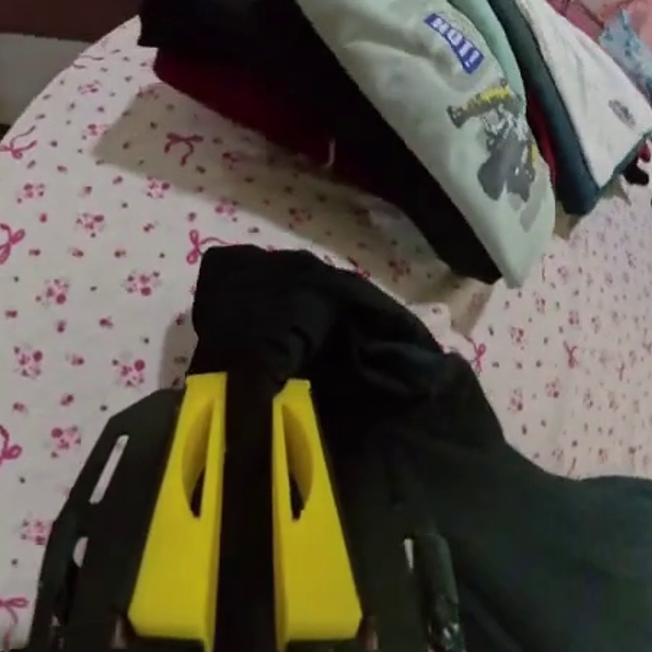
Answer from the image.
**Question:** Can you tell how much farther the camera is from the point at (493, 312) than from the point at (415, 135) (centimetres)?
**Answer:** 9.1 cm.

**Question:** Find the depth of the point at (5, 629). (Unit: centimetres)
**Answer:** 12.0 cm.

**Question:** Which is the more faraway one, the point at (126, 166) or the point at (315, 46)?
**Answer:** The point at (126, 166).

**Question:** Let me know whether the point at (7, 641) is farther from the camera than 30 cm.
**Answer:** No.

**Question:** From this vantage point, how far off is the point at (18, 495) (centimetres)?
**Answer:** 14.9 cm.

